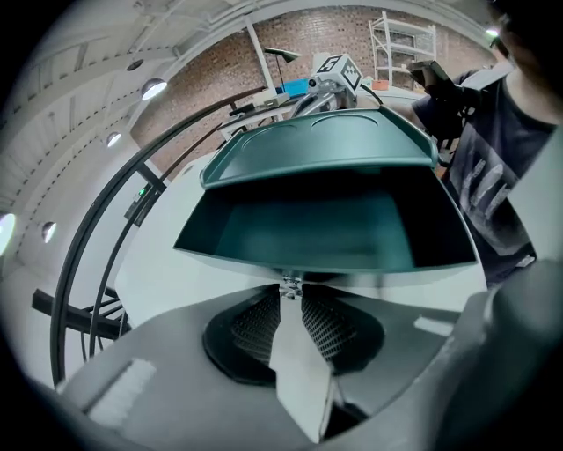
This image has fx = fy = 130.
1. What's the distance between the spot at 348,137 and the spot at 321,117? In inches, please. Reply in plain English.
roughly 2.9 inches
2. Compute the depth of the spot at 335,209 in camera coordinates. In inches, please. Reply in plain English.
Maybe 5.6 inches.
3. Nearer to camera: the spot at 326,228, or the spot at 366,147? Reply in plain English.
The spot at 366,147 sits closer.
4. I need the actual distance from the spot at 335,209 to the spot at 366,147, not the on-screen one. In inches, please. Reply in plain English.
2.8 inches or so.
